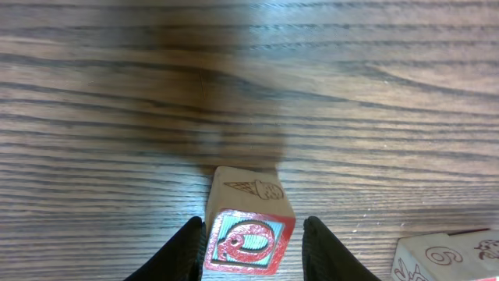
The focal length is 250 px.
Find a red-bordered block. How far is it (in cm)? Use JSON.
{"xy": [250, 235], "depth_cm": 8.9}
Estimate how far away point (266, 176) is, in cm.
11.4
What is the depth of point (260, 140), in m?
0.11
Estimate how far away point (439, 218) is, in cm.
14.3
